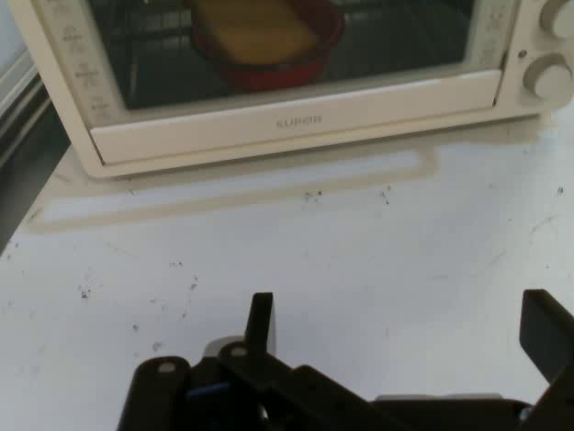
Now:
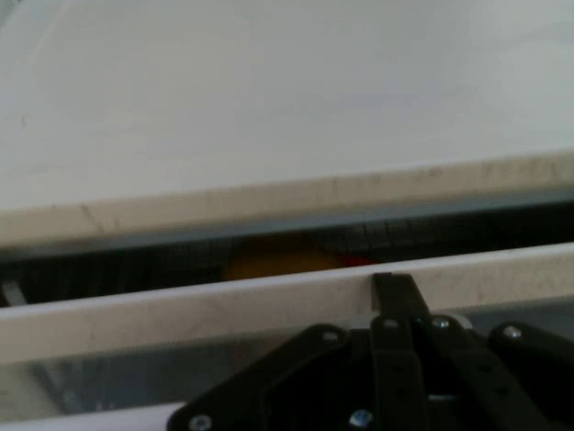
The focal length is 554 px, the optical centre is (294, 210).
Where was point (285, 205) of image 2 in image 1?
out of view
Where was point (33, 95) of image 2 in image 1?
out of view
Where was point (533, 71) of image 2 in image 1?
out of view
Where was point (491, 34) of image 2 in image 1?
out of view
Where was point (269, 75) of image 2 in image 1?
out of view
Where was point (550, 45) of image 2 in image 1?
out of view
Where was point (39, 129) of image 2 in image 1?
out of view
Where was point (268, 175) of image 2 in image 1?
out of view
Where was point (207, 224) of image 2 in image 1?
out of view
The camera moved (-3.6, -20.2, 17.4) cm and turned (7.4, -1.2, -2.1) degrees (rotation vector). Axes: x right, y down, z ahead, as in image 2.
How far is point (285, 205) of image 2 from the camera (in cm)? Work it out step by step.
In image 1: out of view, so can't triangulate
Estimated depth ≈ 23.2 cm
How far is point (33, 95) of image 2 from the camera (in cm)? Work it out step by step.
In image 1: out of view, so can't triangulate
Estimated depth ≈ 29.4 cm
